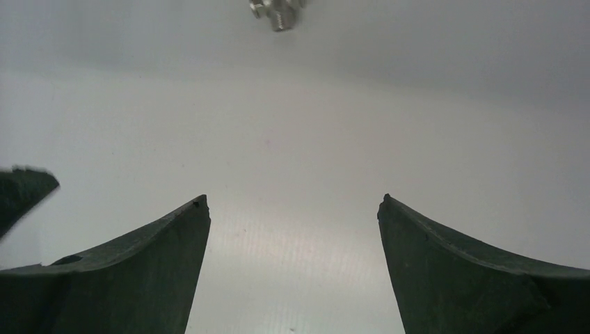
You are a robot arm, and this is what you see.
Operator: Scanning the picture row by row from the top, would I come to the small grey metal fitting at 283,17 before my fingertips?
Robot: yes
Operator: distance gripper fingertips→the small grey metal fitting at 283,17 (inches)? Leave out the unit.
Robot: 7
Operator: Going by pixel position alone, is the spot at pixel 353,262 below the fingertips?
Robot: yes
